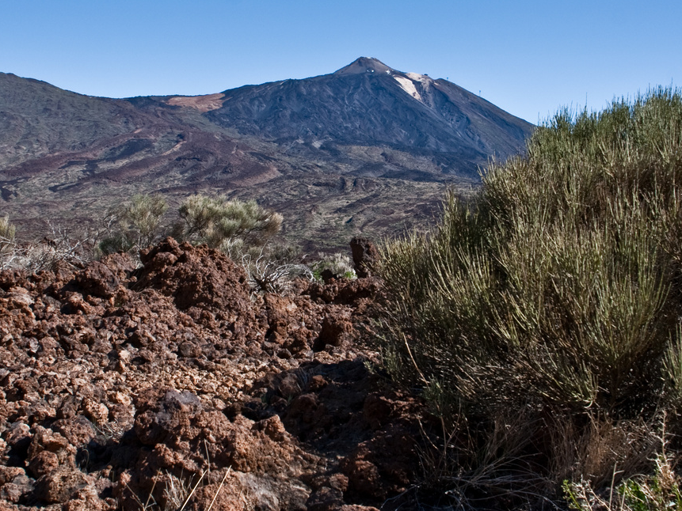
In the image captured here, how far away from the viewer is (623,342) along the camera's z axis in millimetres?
3149

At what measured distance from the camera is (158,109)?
70281mm

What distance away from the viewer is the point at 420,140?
73.5 meters

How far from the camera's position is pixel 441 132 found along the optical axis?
7651cm

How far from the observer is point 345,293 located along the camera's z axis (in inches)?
249

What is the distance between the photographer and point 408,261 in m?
4.74

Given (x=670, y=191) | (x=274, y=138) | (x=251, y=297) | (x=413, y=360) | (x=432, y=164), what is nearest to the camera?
(x=413, y=360)

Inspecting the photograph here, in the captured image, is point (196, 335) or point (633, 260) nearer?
point (633, 260)

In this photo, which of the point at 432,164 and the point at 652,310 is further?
the point at 432,164

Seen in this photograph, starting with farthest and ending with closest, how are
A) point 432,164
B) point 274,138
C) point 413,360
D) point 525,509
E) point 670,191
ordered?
point 274,138
point 432,164
point 670,191
point 413,360
point 525,509

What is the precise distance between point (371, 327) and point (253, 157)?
48.3 m

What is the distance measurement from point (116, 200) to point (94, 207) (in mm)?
2024

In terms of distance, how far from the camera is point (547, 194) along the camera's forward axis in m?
4.47

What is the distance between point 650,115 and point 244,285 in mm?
3037

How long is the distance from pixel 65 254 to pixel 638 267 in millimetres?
5949

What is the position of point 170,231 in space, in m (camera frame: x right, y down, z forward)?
(-2.83, -0.41, 14.08)

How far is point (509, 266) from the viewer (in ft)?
11.6

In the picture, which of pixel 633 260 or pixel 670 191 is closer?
pixel 633 260

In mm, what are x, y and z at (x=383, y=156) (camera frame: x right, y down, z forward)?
(2907, -6799, 57721)

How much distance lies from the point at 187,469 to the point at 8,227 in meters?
9.60

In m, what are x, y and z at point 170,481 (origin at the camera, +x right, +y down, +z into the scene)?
(-0.62, 0.82, 3.13)

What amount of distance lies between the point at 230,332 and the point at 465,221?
1.55 metres

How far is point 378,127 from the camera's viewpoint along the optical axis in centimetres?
7557
